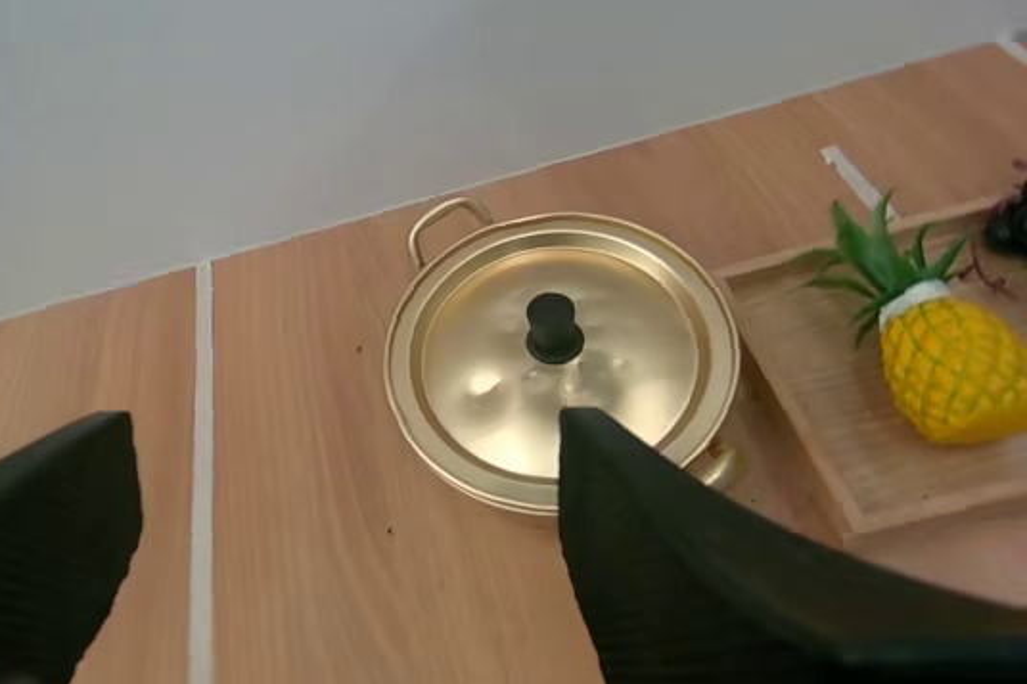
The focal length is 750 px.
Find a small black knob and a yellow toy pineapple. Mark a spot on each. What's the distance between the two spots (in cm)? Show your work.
Small black knob: pixel (556, 338), depth ≈ 34.8 cm
Yellow toy pineapple: pixel (953, 357), depth ≈ 33.2 cm
Gap across the image ≈ 17.6 cm
Depth gap = 34.8 - 33.2 = 1.6 cm
Straight-line distance = √(gap across the image² + depth gap²) = √(17.6² + 1.6²) = 17.7 cm
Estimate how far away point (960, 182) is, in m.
0.470
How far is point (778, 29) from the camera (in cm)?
50.8
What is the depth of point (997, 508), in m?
0.334
